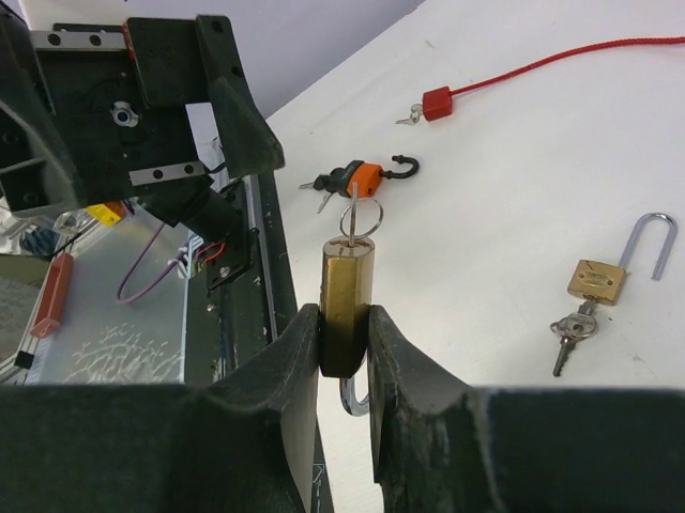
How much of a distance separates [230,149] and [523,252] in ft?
0.789

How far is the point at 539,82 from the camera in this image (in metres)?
0.433

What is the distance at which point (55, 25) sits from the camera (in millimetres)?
229

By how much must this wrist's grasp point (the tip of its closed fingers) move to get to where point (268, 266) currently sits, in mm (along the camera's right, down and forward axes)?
(-96, -12, 372)

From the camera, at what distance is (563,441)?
3.1 centimetres

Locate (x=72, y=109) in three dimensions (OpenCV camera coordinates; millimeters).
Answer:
(-154, -85, 233)

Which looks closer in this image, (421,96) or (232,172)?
(232,172)

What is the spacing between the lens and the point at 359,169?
48.1cm

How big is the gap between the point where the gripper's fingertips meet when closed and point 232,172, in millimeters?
155

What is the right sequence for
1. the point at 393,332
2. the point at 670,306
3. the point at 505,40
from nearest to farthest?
the point at 393,332, the point at 670,306, the point at 505,40

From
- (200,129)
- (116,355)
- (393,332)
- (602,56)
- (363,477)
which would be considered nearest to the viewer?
(393,332)

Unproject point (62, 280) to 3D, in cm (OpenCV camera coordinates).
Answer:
(-56.3, 3.8, 82.3)

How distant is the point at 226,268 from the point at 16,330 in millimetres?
2133

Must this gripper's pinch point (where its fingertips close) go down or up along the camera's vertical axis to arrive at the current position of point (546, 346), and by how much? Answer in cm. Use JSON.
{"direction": "down", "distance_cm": 4.2}

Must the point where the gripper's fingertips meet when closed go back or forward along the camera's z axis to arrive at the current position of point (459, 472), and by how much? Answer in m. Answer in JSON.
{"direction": "back", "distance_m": 0.115}

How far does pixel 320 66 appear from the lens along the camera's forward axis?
2.501ft

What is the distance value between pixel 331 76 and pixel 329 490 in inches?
24.09

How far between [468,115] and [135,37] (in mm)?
345

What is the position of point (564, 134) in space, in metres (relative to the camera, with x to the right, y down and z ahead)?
(0.201, -0.117, 0.382)

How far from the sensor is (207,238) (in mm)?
578

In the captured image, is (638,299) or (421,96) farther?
(421,96)

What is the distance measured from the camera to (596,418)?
0.107ft

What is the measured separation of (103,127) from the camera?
0.239 meters

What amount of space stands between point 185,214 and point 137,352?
204 mm

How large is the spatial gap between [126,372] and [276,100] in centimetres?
53.7

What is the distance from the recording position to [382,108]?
1.844ft
